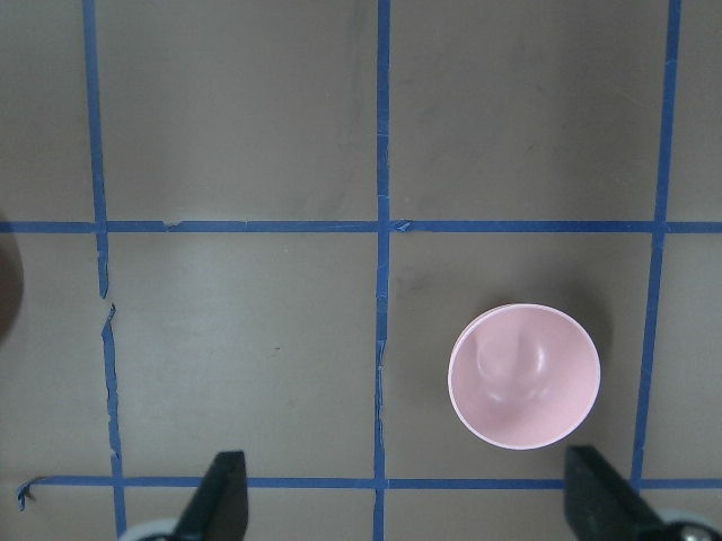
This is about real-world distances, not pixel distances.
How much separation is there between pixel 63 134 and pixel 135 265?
12.4 cm

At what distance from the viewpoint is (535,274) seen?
457 millimetres

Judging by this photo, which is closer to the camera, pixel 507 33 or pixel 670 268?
pixel 507 33

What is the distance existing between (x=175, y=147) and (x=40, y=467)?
0.33 meters

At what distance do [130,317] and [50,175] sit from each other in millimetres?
138

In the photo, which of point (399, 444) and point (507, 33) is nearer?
point (507, 33)

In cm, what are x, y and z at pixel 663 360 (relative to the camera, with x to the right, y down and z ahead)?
(26.9, 7.8, 46.7)

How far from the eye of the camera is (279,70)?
0.43 metres

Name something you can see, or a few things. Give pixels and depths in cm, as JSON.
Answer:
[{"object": "bowl", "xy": [525, 375], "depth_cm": 46.7}]

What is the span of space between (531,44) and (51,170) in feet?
1.36

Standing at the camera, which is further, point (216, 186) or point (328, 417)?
point (328, 417)

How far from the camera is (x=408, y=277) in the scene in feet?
1.50

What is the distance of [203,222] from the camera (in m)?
0.45

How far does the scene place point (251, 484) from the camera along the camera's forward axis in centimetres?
48.7

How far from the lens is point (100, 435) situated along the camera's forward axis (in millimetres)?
482

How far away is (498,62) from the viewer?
42.9 cm

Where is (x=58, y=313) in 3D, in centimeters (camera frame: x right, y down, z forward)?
(-27.0, 3.7, 46.4)

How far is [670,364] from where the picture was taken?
1.534 feet
